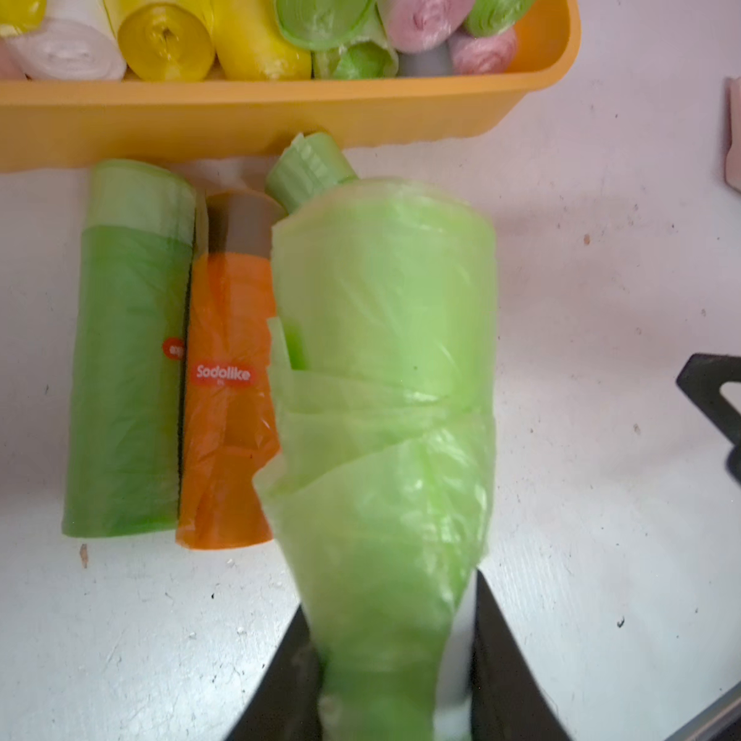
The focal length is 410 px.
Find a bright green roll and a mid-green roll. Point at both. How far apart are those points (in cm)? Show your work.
Bright green roll: at (364, 57), depth ≈ 21.8 cm
Mid-green roll: at (318, 24), depth ≈ 19.3 cm
Difference in the image plane ≈ 2.0 cm
Depth difference = 21.8 − 19.3 = 2.5 cm
Straight-line distance = √(difference in the image plane² + depth difference²) = √(2.0² + 2.5²) = 3.2 cm
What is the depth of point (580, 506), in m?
0.276
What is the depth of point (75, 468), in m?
0.163
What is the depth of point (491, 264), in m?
0.082
